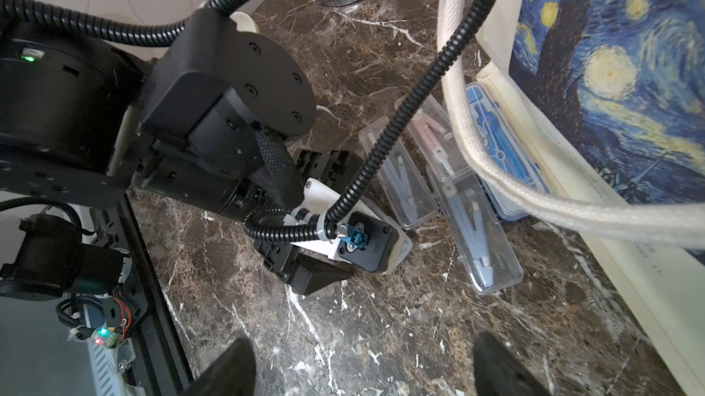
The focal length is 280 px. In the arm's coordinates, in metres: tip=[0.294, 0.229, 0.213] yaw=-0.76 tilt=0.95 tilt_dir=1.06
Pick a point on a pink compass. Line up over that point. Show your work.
Pink compass: pixel (429, 138)
Spot straight below the gripper: (431, 340)
Error right in the picture ≈ 0.019 m
Error up in the picture ≈ 0.189 m
Picture right, in the arm's axes = (cos(yaw), sin(yaw)) = (cos(-0.76), sin(-0.76)) = (0.725, -0.689)
Picture up, in the arm's axes = (-sin(yaw), cos(yaw)) = (0.689, 0.725)
Move = error right × picture right + error up × picture up = 0.019 × (0.725, -0.689) + 0.189 × (0.689, 0.725) = (0.144, 0.124) m
Goal = tip + move = (0.294, 0.229) + (0.144, 0.124) = (0.438, 0.353) m
Length of the move = √(0.144² + 0.124²) = 0.190 m
Lined up before moving (within 0.02 m)? 0.190 ≥ 0.02, so no
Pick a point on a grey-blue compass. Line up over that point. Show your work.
Grey-blue compass: pixel (402, 182)
Spot straight below the gripper: (431, 340)
Error right in the picture ≈ -0.017 m
Error up in the picture ≈ 0.150 m
Picture right, in the arm's axes = (cos(yaw), sin(yaw)) = (cos(-0.76), sin(-0.76)) = (0.725, -0.689)
Picture up, in the arm's axes = (-sin(yaw), cos(yaw)) = (0.689, 0.725)
Move = error right × picture right + error up × picture up = -0.017 × (0.725, -0.689) + 0.150 × (0.689, 0.725) = (0.091, 0.120) m
Goal = tip + move = (0.294, 0.229) + (0.091, 0.120) = (0.385, 0.349) m
Length of the move = √(0.091² + 0.120²) = 0.151 m
Lined up before moving (within 0.02 m)? 0.151 ≥ 0.02, so no
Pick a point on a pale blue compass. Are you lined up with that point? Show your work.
Pale blue compass: pixel (479, 239)
Spot straight below the gripper: (431, 340)
Error right in the picture ≈ 0.054 m
Error up in the picture ≈ 0.082 m
Picture right, in the arm's axes = (cos(yaw), sin(yaw)) = (cos(-0.76), sin(-0.76)) = (0.725, -0.689)
Picture up, in the arm's axes = (-sin(yaw), cos(yaw)) = (0.689, 0.725)
Move = error right × picture right + error up × picture up = 0.054 × (0.725, -0.689) + 0.082 × (0.689, 0.725) = (0.096, 0.022) m
Goal = tip + move = (0.294, 0.229) + (0.096, 0.022) = (0.390, 0.251) m
Length of the move = √(0.096² + 0.022²) = 0.098 m
Lined up (within 0.02 m)? 0.098 ≥ 0.02, so no
